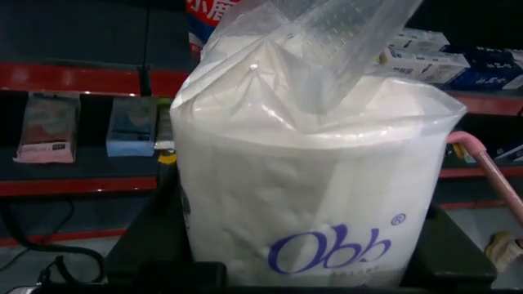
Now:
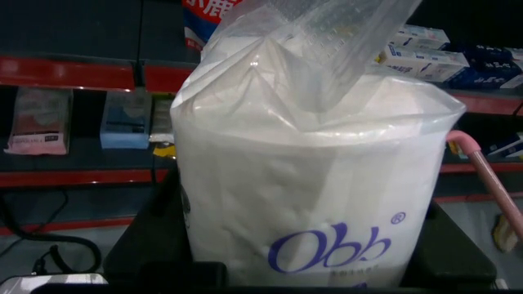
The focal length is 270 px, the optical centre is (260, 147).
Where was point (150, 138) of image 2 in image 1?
[155, 145]
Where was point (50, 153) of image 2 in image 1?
[57, 161]
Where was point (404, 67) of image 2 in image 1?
[405, 68]
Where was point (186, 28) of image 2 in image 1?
[190, 34]
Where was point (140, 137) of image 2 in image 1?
[145, 145]
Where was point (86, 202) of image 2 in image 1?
[91, 212]
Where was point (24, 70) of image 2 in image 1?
[32, 76]
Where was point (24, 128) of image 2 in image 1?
[32, 137]
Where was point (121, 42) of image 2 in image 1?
[127, 48]
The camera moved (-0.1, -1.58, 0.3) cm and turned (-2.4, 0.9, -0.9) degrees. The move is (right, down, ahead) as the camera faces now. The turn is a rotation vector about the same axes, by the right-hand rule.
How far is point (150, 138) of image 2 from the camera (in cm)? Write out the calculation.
In image 1: (155, 145)
Lens distortion: small
Without the rotation = (155, 145) rotated by (2.4, -0.9, 0.9) degrees = (150, 132)
Shift in y = 132 − 138 = -6 px, too small to triangulate
Depth ≈ 74.8 cm
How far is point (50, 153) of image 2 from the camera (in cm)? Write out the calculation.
In image 1: (57, 161)
Lens distortion: small
Without the rotation = (57, 161) rotated by (2.4, -0.9, 0.9) degrees = (50, 147)
Shift in y = 147 − 153 = -6 px, too small to triangulate
Depth ≈ 68.2 cm
